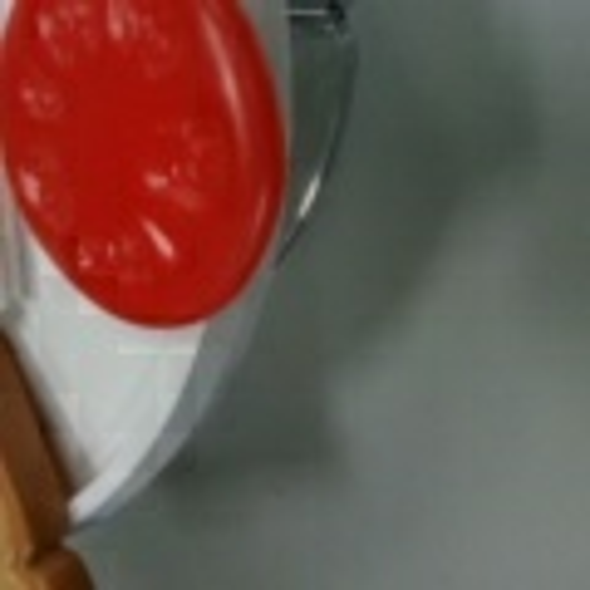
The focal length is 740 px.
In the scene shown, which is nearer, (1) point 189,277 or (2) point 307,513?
(1) point 189,277

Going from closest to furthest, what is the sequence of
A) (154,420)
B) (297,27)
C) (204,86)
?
(204,86), (154,420), (297,27)

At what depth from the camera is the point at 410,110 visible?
0.731ft

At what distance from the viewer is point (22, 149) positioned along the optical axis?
0.145m

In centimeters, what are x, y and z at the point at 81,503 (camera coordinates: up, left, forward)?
(-4.3, 5.6, 17.6)

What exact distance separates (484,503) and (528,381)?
42 millimetres

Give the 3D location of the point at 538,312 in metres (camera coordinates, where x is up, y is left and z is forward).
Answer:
(0.002, -0.064, 0.219)

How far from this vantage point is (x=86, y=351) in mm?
168

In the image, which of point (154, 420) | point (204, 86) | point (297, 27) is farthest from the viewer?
point (297, 27)

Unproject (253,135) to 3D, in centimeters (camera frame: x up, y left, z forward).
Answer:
(2.8, 1.0, 11.4)

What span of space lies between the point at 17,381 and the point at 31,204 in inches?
1.91

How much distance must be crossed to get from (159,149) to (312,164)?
107 mm

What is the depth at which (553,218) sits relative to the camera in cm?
21.3

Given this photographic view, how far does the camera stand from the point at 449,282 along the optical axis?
8.95 inches

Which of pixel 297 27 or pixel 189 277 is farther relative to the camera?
pixel 297 27

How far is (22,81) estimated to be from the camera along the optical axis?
0.138m

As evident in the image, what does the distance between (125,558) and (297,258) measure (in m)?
0.137

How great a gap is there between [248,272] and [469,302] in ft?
0.378

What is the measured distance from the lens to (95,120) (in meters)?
0.132

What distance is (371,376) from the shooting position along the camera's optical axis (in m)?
0.242

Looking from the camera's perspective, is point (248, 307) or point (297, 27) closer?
point (248, 307)

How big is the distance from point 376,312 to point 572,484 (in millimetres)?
78

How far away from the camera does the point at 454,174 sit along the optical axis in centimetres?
22.1
